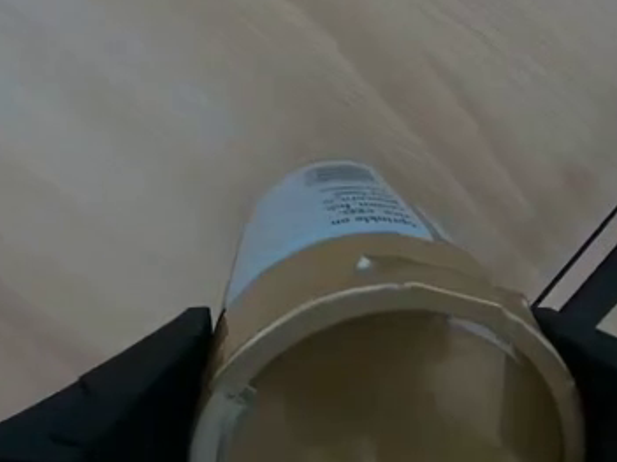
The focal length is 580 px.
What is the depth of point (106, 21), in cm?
18.4
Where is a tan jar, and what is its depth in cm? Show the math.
Pixel: (375, 375)
Edges: (213, 353), (558, 353)
Size in pixels = 558 - 213 = 345 px
Actual size: about 4.9 cm
Depth = focal length * actual size / size in pixels = 580 * 4.9 / 345 = 8.2 cm
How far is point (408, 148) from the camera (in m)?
0.187
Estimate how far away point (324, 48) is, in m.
0.182
